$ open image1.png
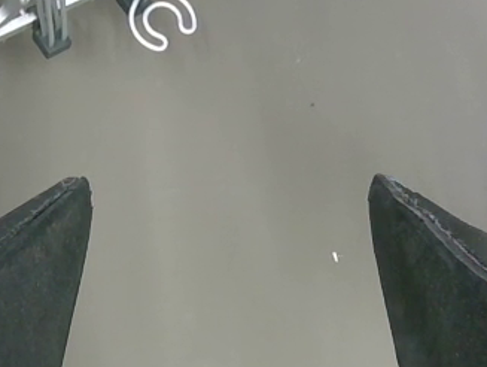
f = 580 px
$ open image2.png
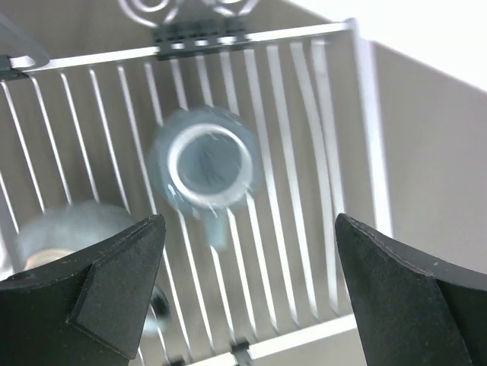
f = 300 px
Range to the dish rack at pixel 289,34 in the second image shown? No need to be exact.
The camera is 0.27 metres from the dish rack at pixel 289,34 in the second image shown.

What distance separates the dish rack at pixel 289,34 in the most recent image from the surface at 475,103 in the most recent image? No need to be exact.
Roughly 0.30 metres.

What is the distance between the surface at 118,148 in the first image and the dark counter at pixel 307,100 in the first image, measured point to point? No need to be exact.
Somewhere around 0.17 metres.

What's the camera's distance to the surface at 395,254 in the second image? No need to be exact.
Depth: 0.09 metres.

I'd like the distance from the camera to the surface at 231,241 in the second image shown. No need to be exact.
It's 0.34 metres away.

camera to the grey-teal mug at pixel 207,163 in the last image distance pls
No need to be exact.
Around 0.18 metres.

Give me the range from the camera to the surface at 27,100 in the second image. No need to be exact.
0.28 metres from the camera.

